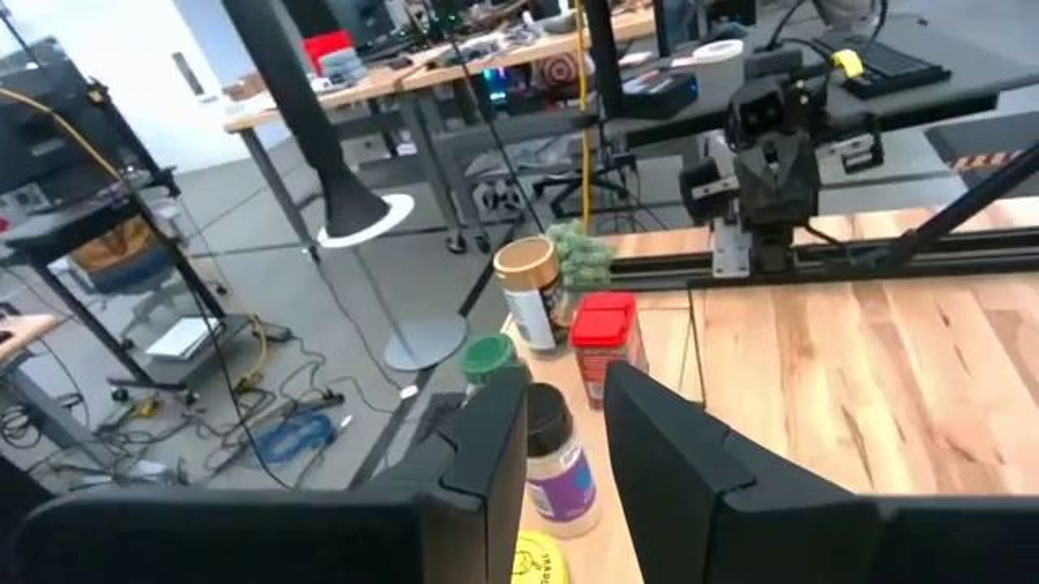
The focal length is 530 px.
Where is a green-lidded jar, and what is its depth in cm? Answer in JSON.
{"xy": [489, 356], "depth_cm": 38.8}
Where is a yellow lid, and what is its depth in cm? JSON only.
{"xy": [539, 560], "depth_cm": 24.6}
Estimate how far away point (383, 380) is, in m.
2.211
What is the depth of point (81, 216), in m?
2.123
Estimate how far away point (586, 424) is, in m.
0.450
